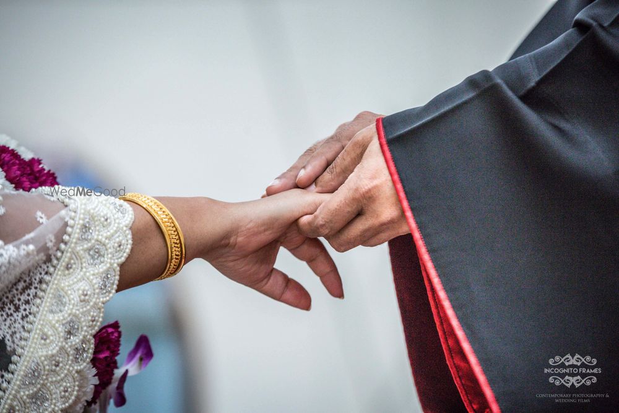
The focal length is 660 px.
the gold bangle camera distance:
47.5 cm
lens-to-purple flower at (x=105, y=357) distance:
51.3 cm
the spot at (x=470, y=274) depth value:
45.5 cm
